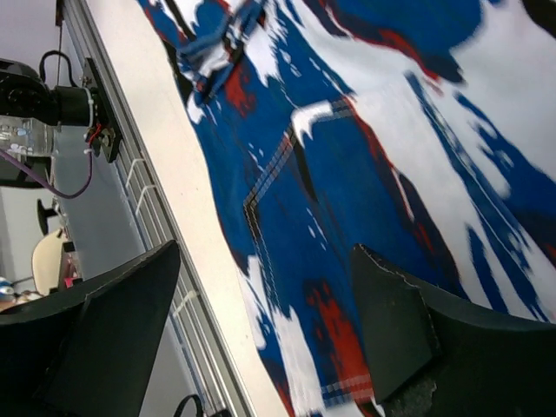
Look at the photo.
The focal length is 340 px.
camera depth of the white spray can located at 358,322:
white spray can not found
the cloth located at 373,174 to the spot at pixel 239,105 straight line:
0.119 m
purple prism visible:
no
